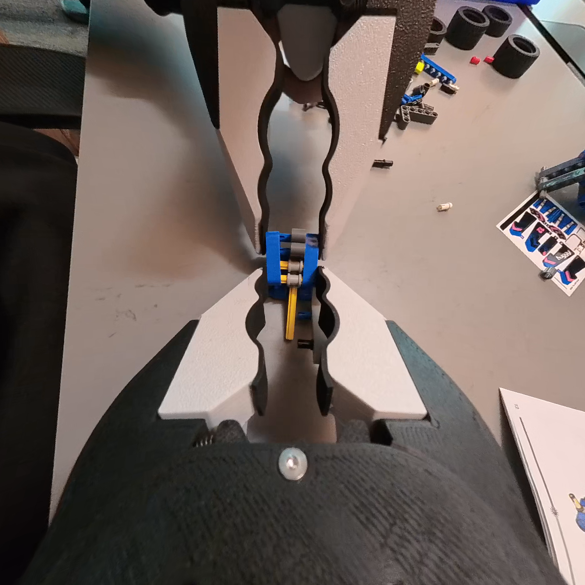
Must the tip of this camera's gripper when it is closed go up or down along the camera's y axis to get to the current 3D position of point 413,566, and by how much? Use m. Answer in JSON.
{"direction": "down", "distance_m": 0.057}

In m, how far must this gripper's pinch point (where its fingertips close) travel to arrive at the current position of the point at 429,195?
0.152

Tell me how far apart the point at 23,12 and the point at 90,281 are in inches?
79.75

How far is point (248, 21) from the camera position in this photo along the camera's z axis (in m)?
0.098

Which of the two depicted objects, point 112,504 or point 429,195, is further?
point 429,195

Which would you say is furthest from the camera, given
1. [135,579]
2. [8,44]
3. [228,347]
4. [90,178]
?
[8,44]

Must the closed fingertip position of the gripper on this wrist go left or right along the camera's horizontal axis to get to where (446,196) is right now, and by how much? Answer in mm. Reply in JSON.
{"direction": "right", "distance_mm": 137}

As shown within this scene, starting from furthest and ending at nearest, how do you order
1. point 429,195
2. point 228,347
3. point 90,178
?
1. point 429,195
2. point 90,178
3. point 228,347

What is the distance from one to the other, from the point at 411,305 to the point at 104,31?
35.2cm

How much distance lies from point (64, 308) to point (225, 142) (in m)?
0.131

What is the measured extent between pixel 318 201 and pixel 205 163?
3.62 inches

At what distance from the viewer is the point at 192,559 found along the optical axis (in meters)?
0.038

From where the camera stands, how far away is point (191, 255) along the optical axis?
16.2 cm

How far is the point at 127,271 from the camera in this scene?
0.496 feet

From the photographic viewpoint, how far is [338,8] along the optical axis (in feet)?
0.318

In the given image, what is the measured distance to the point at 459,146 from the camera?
0.801ft

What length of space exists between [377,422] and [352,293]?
56 mm

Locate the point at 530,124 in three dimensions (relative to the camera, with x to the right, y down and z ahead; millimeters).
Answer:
(268, -189, 276)

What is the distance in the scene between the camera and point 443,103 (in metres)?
0.265

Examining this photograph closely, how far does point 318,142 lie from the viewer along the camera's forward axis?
0.216 meters

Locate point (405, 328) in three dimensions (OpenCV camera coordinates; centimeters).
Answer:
(7.7, 2.5, 16.8)

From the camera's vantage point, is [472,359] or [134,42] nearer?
[472,359]

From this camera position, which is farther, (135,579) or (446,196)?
(446,196)

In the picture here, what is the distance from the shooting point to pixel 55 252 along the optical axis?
151 millimetres

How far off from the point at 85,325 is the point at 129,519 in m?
0.131

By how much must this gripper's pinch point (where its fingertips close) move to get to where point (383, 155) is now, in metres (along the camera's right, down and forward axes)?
(0.083, -0.110, 0.071)

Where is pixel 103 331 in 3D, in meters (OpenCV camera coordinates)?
(-0.106, 0.022, 0.138)
